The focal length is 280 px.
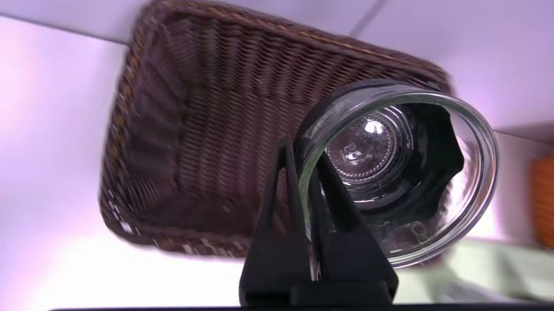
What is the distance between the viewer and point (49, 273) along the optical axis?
258 mm

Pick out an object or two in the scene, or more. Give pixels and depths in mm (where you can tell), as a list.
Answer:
- glass jar (433, 142)
- basket (207, 129): 311 mm

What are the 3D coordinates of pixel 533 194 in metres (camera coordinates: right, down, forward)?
(0.376, 0.055, 0.404)

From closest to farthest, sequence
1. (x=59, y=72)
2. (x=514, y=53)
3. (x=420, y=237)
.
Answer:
(x=420, y=237) < (x=514, y=53) < (x=59, y=72)

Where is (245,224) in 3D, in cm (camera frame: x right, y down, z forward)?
(-2.8, 6.0, 24.9)

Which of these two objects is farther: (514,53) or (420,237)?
(514,53)

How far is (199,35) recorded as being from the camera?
9.86 inches

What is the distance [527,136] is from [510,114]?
10.0 centimetres

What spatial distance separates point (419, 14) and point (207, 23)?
0.17 meters

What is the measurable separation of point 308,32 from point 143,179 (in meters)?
0.19

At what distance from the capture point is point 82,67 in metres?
0.30

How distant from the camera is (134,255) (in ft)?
0.91

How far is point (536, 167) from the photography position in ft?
1.32

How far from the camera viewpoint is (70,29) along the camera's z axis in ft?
0.99

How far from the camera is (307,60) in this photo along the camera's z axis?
0.27 m

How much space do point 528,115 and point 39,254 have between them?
1.900 feet

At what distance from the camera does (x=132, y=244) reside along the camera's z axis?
19.2 centimetres

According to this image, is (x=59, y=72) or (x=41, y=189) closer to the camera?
(x=41, y=189)
